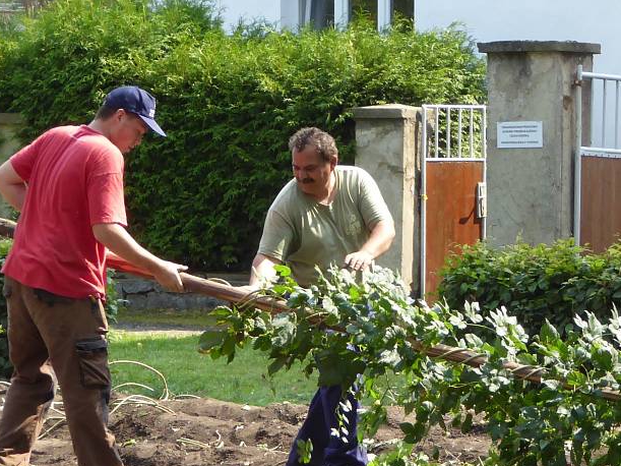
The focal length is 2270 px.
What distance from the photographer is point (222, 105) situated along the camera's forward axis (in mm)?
22945

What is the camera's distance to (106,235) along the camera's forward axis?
937 centimetres

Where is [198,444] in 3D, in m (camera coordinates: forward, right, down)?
(12.11, -0.60, 1.13)

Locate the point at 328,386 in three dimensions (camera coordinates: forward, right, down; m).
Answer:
(9.00, 0.07, 0.61)

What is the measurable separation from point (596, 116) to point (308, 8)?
11624mm

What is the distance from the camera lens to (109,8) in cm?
2486

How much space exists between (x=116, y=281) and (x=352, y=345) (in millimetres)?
14873

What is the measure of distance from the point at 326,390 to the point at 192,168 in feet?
44.1

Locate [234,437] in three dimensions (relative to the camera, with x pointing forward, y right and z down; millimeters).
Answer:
(12408, -417, 1115)

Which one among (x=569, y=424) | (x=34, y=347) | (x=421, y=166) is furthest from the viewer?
(x=421, y=166)

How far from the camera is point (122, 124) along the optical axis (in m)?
10.0

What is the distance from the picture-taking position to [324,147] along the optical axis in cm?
1004

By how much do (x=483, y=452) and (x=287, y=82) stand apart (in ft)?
36.5

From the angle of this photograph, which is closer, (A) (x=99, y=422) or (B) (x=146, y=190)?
(A) (x=99, y=422)

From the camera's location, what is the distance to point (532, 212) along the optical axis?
17.9 meters

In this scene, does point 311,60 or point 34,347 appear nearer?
point 34,347

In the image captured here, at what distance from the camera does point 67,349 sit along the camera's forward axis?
9601mm

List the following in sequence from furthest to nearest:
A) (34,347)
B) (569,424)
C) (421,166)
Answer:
(421,166) > (34,347) > (569,424)

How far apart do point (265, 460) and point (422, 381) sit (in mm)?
2751

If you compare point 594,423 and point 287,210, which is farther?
point 287,210

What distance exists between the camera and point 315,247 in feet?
33.8

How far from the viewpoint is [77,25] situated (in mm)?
24156

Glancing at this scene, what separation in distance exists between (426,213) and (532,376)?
12607 millimetres
